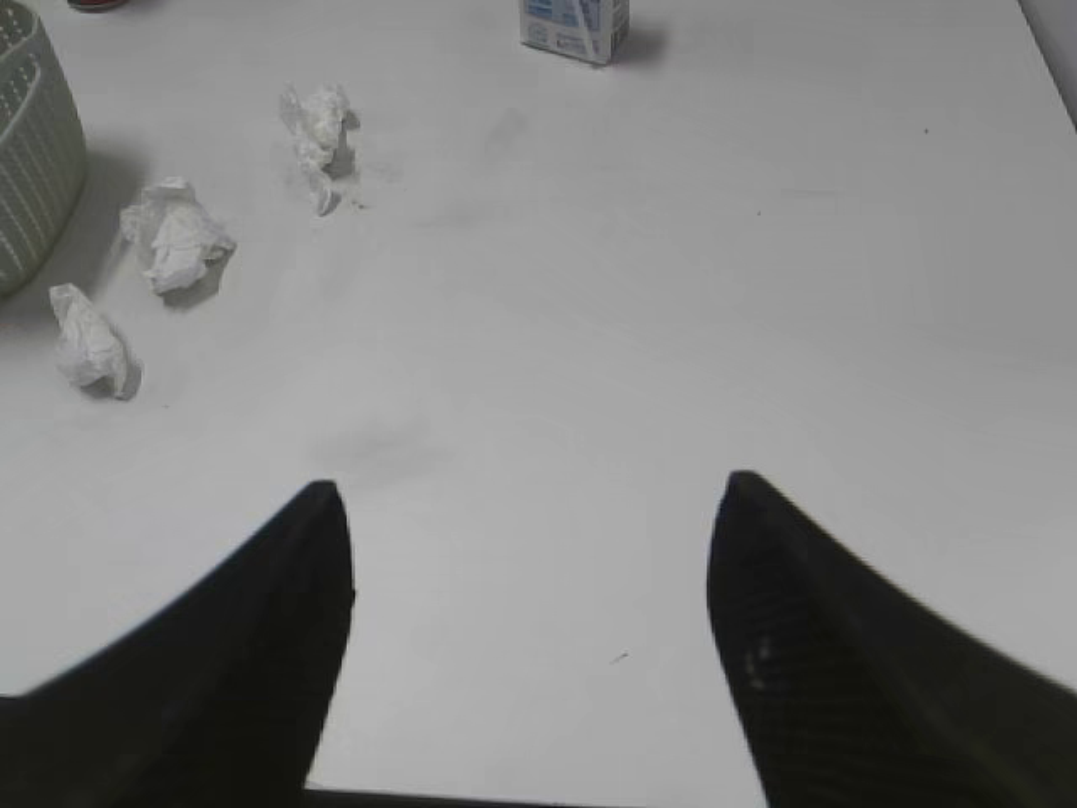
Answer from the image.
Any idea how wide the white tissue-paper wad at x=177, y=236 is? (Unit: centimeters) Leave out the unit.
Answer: 3.9
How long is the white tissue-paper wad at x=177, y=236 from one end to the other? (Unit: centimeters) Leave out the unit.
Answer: 5.4
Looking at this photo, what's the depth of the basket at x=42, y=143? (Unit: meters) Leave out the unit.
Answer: 0.430
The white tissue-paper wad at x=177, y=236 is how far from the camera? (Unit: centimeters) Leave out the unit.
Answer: 42.9
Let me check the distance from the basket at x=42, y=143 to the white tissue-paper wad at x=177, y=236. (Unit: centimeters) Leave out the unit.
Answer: 8.5
